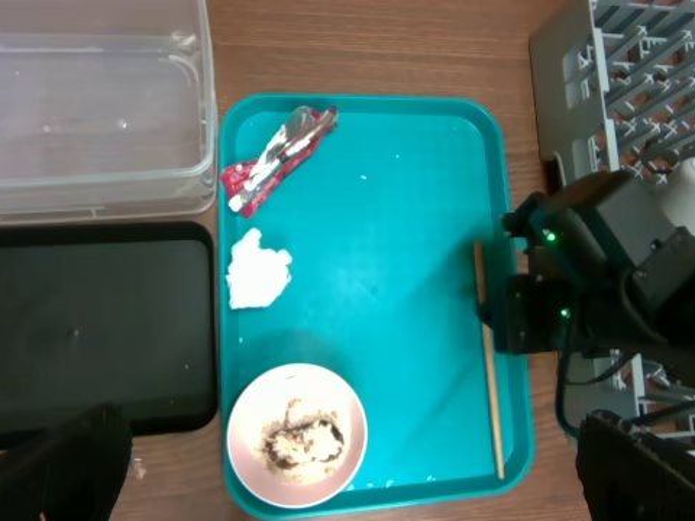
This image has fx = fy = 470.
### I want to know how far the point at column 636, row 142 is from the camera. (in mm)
533 millimetres

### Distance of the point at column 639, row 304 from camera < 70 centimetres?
yes

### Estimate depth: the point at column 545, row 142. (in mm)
530 millimetres

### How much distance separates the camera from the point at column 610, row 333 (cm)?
30.6 centimetres

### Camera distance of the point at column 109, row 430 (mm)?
89 millimetres

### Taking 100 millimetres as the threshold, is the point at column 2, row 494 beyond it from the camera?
no

